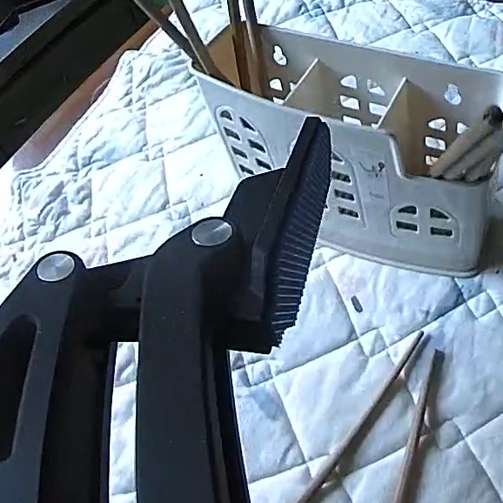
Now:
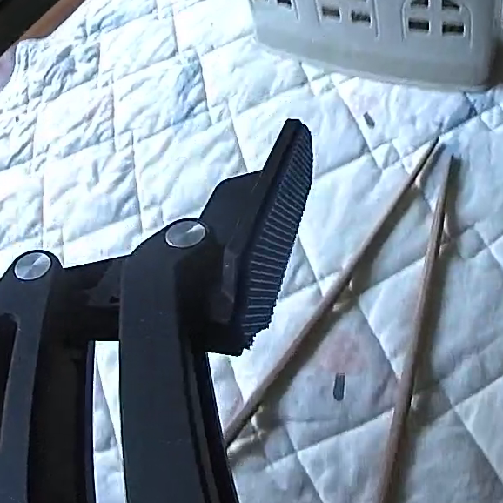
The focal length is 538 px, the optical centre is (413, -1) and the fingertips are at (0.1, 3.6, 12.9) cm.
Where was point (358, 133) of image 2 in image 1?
[346, 317]
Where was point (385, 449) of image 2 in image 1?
out of view
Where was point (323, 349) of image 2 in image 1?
out of view
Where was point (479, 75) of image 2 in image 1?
[468, 262]
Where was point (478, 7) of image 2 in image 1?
[468, 217]
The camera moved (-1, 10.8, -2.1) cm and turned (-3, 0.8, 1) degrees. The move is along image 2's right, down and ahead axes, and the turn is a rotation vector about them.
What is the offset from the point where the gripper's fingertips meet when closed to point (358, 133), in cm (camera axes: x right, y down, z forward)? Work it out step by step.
In image 1: (346, 317)
Lens distortion: too large to triangulate
Depth by eye: about 33.7 cm
Right of the camera: about -3.6 cm
Down from the camera: about 8.6 cm
From the fingertips = (right, down, depth) - fingertips = (-3.6, 8.6, 33.7) - (0.1, 3.6, 12.9) = (-3.7, 5.0, 20.8) cm
If I closed now, would that point be between the fingertips? no
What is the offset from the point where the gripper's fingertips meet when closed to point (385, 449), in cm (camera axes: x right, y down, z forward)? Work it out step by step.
In image 1: out of view, so can't triangulate
Depth by eye: about 17.7 cm
Right of the camera: about -1.3 cm
Down from the camera: about 20.1 cm
From the fingertips = (right, down, depth) - fingertips = (-1.3, 20.1, 17.7) - (0.1, 3.6, 12.9) = (-1.4, 16.5, 4.8) cm
If I closed now, would that point be between the fingertips? no
